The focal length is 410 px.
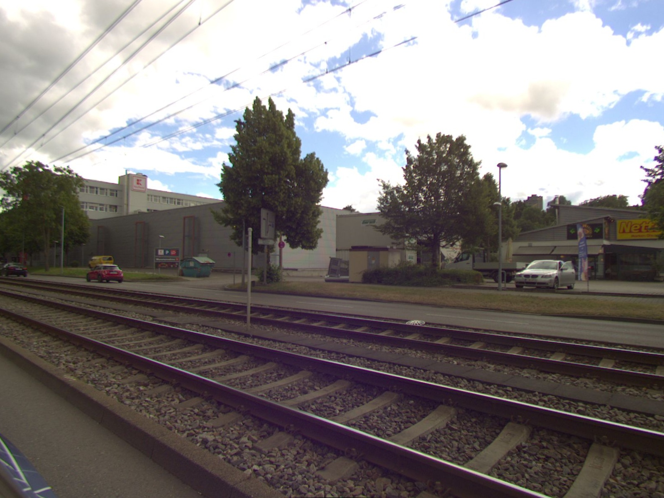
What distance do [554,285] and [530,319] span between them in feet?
25.1

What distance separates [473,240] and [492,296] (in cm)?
735

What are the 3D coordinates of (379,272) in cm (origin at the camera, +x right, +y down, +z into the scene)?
(312, 143, 2677)

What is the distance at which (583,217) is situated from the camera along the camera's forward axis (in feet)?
140

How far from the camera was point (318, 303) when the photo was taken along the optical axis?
1790 cm

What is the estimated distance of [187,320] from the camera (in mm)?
10194

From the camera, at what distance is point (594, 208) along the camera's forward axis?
138 feet

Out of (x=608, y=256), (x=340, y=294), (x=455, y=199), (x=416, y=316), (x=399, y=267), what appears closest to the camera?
(x=416, y=316)

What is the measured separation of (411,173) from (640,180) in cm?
1081

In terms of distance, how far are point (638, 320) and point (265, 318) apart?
10.8 meters

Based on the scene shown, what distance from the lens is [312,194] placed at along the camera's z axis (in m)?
26.4

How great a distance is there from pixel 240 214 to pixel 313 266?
3325 centimetres

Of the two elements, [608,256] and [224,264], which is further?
[224,264]

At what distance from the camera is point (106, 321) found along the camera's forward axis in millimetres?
10139

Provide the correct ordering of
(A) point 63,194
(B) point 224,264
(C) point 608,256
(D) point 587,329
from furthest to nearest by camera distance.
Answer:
(A) point 63,194 → (B) point 224,264 → (C) point 608,256 → (D) point 587,329

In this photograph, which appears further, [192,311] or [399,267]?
[399,267]

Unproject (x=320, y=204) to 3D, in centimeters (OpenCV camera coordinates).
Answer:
(-75, -278, 2660)

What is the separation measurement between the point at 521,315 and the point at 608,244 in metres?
33.0

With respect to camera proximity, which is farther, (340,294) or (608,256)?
(608,256)

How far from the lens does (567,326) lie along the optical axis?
10772 mm

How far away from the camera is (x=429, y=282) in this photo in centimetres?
2325

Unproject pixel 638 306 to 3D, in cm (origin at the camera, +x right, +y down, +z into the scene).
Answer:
(994, 181, 1330)

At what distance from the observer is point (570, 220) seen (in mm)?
43460
